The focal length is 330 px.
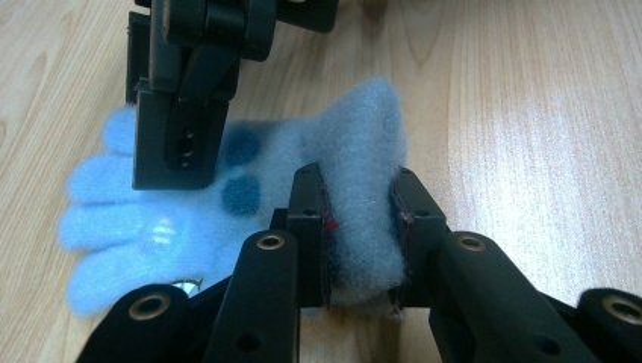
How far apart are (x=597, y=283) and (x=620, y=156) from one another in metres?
0.04

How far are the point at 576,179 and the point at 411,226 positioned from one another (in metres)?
0.07

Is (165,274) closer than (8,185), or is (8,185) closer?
(165,274)

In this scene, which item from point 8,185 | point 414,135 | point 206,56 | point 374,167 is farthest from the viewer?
point 8,185

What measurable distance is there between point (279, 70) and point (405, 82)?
0.06 metres

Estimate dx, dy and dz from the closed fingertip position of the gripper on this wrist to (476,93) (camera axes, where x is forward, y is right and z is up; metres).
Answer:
(0.016, 0.052, 0.043)

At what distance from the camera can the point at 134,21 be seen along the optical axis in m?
0.11

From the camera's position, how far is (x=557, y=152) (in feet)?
0.37

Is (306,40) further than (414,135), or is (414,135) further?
(306,40)

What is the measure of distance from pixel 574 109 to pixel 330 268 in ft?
0.36

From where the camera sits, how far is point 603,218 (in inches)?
4.00

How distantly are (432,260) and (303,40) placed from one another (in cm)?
12.8

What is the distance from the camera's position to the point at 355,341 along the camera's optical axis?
0.332ft

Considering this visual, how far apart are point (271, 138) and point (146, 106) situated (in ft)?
0.14

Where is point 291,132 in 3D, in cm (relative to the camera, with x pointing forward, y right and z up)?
(11.0, -1.0, 1.7)

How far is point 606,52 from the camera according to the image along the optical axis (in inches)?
4.95

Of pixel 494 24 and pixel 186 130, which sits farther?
pixel 494 24

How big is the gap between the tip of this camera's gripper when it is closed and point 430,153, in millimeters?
37

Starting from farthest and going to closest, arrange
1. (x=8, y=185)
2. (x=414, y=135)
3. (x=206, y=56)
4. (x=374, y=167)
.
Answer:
(x=8, y=185) → (x=414, y=135) → (x=374, y=167) → (x=206, y=56)

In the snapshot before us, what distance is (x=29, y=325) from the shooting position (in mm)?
126

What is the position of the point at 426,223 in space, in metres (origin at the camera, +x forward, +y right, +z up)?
(0.072, 0.023, -0.009)

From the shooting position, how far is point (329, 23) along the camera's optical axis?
125 mm

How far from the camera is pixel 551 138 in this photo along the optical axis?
0.380 feet

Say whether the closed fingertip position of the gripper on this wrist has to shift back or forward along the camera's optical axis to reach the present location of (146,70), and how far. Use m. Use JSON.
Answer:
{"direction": "forward", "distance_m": 0.022}

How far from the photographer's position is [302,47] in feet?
0.52

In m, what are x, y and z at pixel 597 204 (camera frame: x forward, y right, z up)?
(0.104, 0.088, -0.007)

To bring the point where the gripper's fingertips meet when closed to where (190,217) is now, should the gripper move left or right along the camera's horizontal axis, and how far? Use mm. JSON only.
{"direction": "left", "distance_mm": 50}
